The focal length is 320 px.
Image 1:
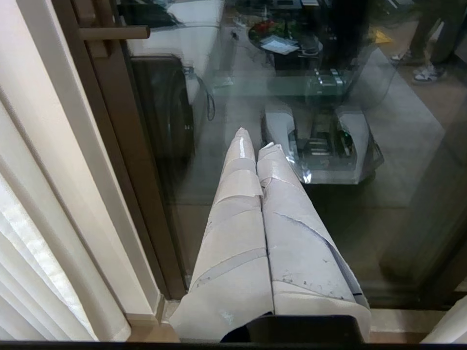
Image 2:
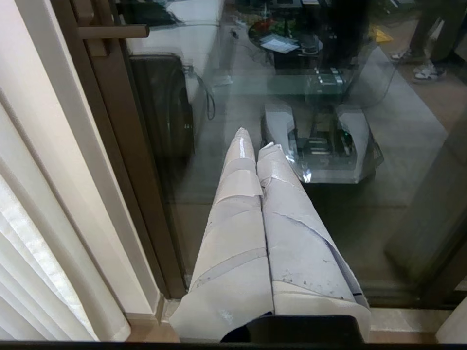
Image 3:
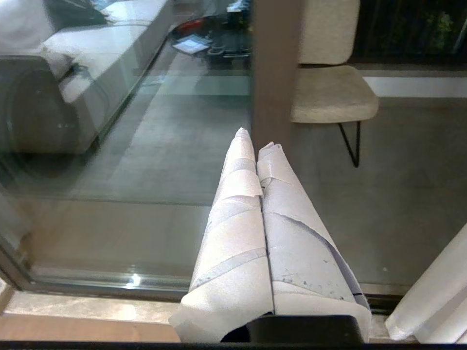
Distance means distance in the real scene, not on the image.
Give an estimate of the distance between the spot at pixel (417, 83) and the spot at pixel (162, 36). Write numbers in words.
two hundred sixteen centimetres
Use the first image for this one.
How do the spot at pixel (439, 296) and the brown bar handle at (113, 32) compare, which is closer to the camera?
the brown bar handle at (113, 32)
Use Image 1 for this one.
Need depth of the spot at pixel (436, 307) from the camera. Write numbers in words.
one hundred seventeen centimetres
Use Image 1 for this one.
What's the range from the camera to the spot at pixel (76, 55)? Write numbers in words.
fifty-five centimetres
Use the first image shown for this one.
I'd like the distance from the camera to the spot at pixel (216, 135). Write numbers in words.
seventy-one centimetres
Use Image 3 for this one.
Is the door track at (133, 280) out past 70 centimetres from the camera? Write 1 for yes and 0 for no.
1
